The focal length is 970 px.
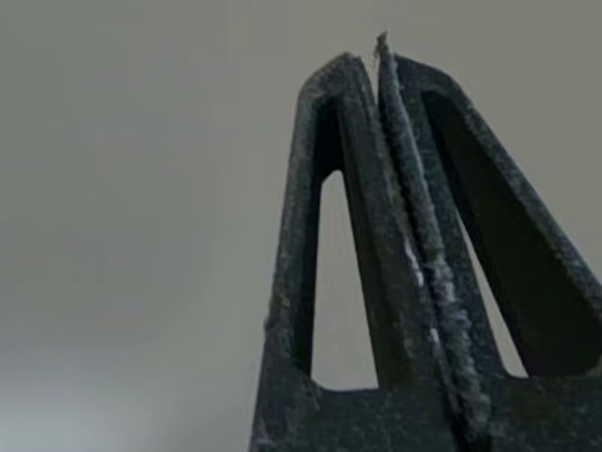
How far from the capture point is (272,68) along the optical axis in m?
0.310

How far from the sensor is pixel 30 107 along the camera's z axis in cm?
31.8

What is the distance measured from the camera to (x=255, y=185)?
364 mm

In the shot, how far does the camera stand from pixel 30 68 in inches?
11.89

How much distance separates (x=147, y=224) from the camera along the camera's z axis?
0.382 m

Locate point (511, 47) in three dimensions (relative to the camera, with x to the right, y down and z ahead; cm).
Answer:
(6.7, -5.7, 30.9)

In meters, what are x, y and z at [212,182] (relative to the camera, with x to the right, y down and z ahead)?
(-0.033, -0.017, 0.361)

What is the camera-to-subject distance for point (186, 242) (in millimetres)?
393

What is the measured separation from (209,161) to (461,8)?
0.109 meters

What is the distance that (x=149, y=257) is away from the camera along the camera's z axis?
0.400 m

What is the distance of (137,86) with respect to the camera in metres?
0.313

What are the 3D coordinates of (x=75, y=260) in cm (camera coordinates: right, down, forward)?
(-9.3, 1.4, 39.9)

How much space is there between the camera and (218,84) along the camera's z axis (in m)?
0.315
